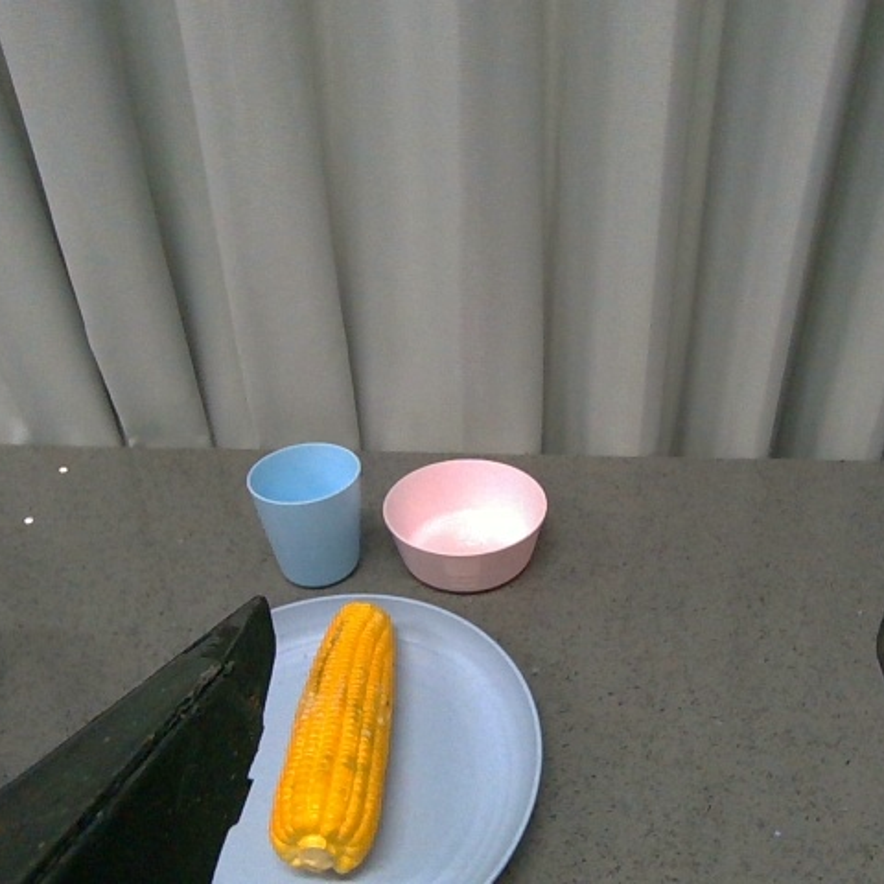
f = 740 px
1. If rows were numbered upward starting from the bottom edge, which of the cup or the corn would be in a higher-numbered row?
The cup
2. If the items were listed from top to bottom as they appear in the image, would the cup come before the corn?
Yes
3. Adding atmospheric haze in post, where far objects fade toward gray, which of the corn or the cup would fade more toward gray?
The cup
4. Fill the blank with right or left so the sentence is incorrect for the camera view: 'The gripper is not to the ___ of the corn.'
Right
